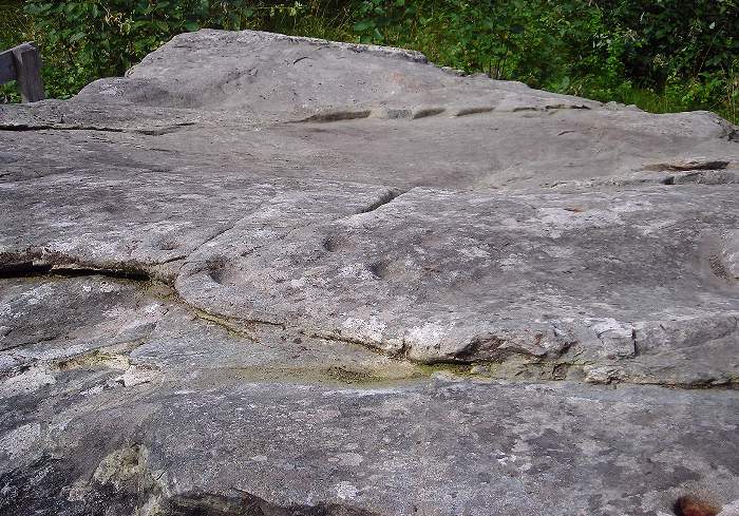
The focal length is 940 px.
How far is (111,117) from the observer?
11.6 ft

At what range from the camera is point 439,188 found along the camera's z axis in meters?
2.98

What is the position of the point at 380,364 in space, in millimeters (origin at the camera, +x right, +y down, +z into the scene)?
(22, 210, 1846)

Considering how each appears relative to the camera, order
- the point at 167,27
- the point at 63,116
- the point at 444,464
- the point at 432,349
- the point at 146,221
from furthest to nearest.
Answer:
the point at 167,27 → the point at 63,116 → the point at 146,221 → the point at 432,349 → the point at 444,464

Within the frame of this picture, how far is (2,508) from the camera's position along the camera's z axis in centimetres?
157

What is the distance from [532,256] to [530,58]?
4.56 m

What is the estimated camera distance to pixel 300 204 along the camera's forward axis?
2.53m

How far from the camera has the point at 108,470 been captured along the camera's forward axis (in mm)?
1603

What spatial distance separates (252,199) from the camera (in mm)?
2627

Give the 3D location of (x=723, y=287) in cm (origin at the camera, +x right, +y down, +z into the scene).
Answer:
(78, 7, 207)

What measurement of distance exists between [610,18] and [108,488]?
6.31 m

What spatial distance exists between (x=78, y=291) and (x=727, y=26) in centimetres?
599

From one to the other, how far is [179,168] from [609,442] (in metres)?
1.89

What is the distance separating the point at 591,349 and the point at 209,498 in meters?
0.75

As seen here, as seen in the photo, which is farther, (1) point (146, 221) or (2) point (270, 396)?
(1) point (146, 221)

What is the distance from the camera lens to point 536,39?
6.56 m

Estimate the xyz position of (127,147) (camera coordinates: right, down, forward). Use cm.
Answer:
(-84, -39, 326)

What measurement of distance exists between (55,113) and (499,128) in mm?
1692

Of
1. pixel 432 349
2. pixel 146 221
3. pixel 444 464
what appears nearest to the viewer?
pixel 444 464

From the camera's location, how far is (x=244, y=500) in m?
1.47

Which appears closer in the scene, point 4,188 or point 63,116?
point 4,188

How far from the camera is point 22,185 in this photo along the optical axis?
8.91 ft

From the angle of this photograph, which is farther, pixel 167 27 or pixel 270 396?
pixel 167 27
